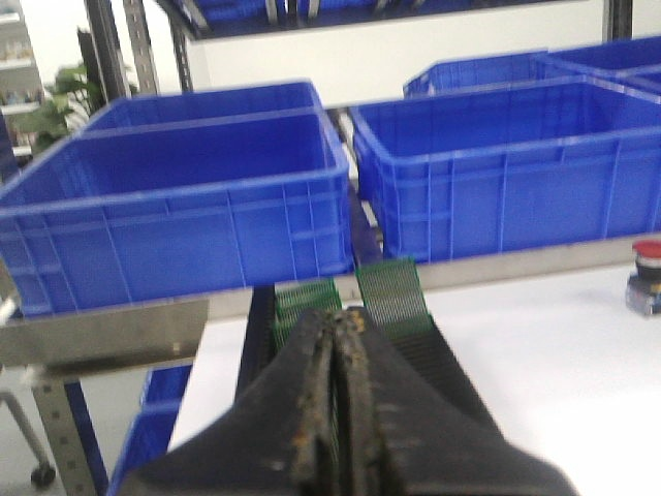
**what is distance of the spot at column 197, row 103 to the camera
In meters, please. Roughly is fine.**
1.13 meters.

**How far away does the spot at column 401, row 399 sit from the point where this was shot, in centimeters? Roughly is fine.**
8 centimeters.

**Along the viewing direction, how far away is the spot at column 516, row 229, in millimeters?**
650 millimeters.

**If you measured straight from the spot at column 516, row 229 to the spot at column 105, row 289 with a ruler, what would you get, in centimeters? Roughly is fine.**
52 centimeters.

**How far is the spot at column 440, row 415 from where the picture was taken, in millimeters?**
74 millimeters.

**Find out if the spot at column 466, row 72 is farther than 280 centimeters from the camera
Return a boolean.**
False

